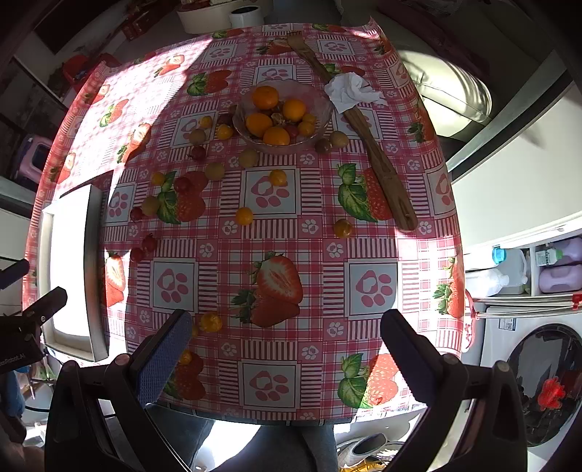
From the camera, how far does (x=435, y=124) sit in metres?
0.605

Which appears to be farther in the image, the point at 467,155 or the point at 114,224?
the point at 467,155

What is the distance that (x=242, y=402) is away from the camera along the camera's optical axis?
0.759 ft

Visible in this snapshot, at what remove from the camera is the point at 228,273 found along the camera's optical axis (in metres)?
0.261

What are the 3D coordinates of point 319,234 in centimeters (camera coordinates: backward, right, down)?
(-26.3, 4.0, -1.6)

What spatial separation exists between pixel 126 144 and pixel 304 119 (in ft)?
1.056

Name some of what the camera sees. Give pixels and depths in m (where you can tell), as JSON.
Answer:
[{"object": "long wooden utensil", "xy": [378, 159], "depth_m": 0.268}, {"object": "crumpled white tissue", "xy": [351, 90], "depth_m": 0.263}, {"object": "yellow fruit", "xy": [211, 321], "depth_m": 0.232}, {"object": "strawberry-print tablecloth", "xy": [276, 225], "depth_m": 0.267}, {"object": "washing machine", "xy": [538, 381]}, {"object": "glass bowl", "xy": [323, 108]}]

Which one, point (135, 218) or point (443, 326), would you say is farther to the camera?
point (135, 218)

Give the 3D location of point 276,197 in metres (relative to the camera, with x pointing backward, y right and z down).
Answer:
(-0.273, -0.010, -0.063)

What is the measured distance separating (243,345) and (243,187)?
0.649 ft

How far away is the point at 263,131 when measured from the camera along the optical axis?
0.265 metres

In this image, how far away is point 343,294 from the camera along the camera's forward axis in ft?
0.827

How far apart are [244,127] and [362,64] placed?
0.293 meters

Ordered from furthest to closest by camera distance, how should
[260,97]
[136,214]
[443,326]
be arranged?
1. [136,214]
2. [260,97]
3. [443,326]

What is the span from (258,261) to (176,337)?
17.6 centimetres

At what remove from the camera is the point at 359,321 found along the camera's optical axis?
0.805 ft

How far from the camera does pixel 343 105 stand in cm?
28.1

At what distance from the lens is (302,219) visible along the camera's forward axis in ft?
0.875
